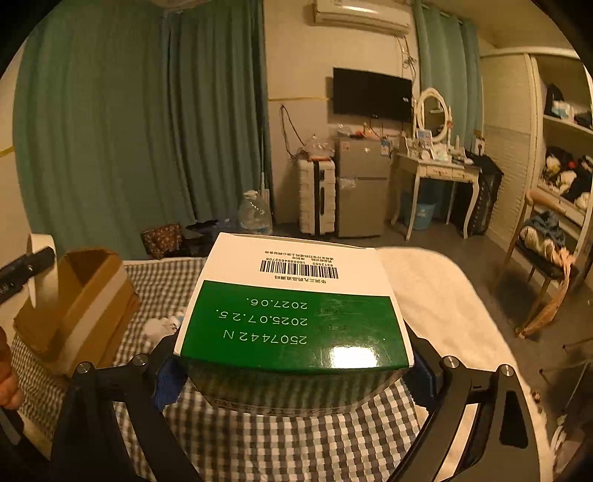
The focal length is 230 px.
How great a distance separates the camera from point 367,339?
7.8 cm

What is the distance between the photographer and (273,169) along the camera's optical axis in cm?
194.6

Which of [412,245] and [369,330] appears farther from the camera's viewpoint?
[412,245]

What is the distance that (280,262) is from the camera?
10.5 centimetres

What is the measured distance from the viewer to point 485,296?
114.2 cm

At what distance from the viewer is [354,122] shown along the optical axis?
1702 mm

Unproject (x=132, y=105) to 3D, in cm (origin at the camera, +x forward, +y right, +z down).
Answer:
(108.4, -119.1, -103.5)

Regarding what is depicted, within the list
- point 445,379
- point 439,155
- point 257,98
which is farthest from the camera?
point 257,98

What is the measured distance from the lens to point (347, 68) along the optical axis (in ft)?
4.654

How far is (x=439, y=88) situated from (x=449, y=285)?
2.102 meters

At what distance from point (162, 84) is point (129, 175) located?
962mm

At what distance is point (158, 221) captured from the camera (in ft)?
5.468

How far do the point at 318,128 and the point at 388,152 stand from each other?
2.092ft

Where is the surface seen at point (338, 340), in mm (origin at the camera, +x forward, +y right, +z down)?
(77, 15, 33)

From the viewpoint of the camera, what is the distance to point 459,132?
160.0cm

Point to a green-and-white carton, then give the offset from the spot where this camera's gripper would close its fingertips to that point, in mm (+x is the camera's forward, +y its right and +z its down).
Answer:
[296,314], offset (-46, -1, -12)

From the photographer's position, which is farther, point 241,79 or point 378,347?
point 241,79

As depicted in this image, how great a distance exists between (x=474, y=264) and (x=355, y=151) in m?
1.314
